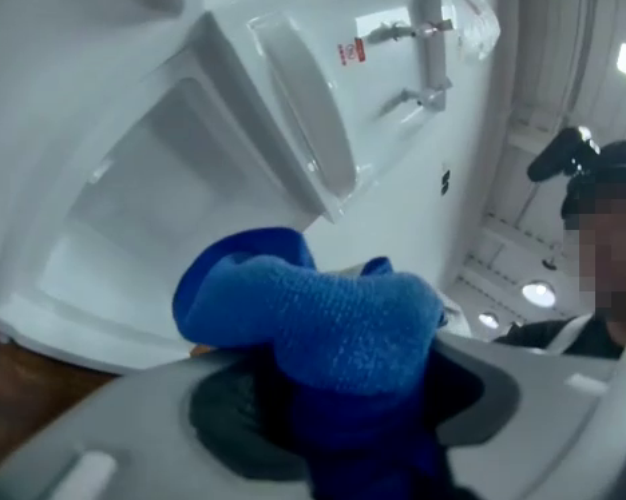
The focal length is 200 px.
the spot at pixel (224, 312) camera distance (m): 0.084
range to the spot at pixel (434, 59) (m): 0.231
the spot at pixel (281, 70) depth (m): 0.140
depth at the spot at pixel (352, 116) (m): 0.251
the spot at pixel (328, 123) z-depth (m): 0.183
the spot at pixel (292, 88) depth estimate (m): 0.155
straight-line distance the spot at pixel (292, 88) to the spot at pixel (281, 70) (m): 0.020
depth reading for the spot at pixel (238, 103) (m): 0.168
